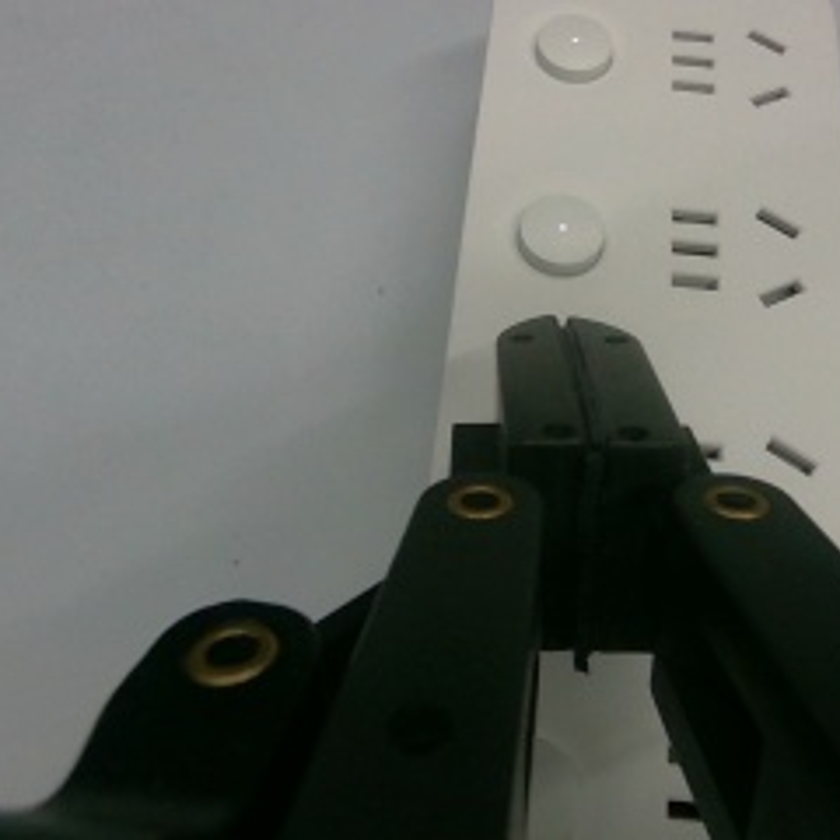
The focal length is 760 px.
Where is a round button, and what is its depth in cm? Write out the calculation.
Location: (575, 50)
Edge pixels: (537, 49), (610, 49)
Span in the image = 610 - 537 = 73 px
Physical span ≈ 1.4 cm
Distance from the camera = focal length * physical span / span in the image = 760 * 1.4 / 73 = 14.6 cm
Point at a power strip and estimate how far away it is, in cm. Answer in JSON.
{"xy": [663, 222], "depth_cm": 13.3}
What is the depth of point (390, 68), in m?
0.183
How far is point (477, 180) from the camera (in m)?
0.136
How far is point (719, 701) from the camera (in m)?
0.066
